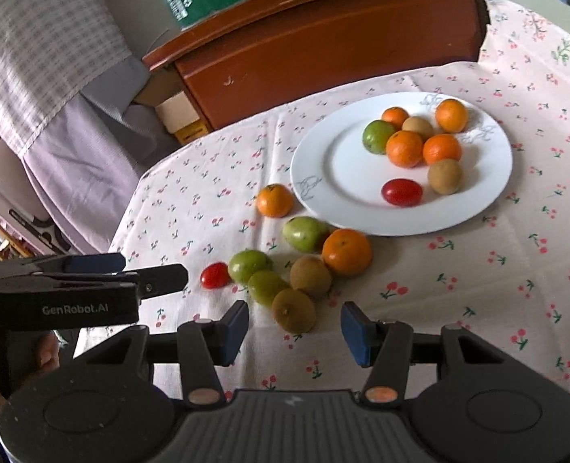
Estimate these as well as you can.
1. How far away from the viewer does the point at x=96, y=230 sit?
Roughly 60.2 cm
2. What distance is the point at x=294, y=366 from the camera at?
Roughly 17.4 cm
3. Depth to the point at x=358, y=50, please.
Roughly 34.0 cm
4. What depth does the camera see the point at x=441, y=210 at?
Roughly 19.2 cm
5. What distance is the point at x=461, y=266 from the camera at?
Roughly 16.9 cm
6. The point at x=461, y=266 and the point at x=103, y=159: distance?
Roughly 63.4 cm
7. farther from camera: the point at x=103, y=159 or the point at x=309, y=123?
The point at x=103, y=159
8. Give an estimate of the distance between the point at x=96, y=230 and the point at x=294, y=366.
Roughly 62.3 cm
